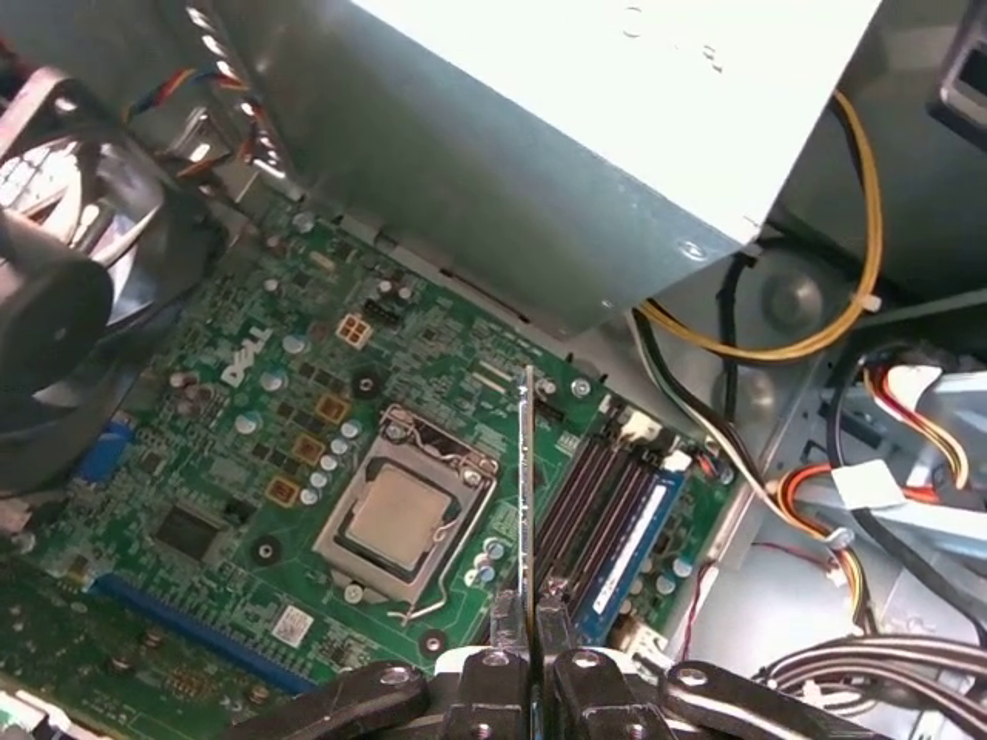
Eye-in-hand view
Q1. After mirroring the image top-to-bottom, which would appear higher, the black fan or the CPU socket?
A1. the CPU socket

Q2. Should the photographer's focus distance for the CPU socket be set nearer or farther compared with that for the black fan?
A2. farther

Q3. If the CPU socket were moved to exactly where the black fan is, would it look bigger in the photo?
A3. yes

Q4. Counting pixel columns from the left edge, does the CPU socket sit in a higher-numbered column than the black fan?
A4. yes

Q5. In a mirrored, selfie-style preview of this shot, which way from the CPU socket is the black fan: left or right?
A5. right

